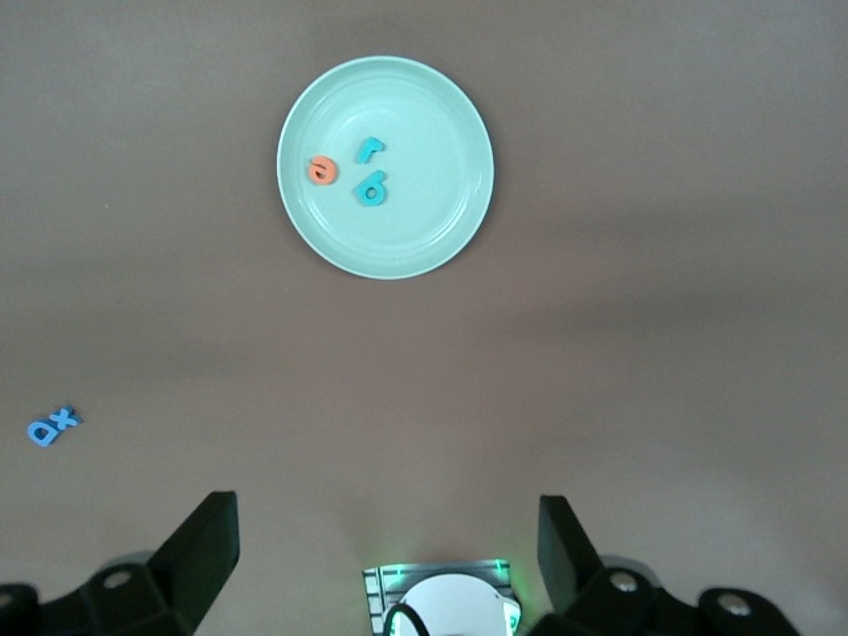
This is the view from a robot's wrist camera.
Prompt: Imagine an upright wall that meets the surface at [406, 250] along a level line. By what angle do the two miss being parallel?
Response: 68°.

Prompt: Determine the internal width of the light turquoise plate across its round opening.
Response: 0.189 m.

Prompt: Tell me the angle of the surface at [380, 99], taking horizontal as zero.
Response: 8°.

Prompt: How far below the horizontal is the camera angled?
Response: 69°.

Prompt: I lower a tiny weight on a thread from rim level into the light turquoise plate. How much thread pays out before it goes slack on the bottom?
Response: 0.020 m.

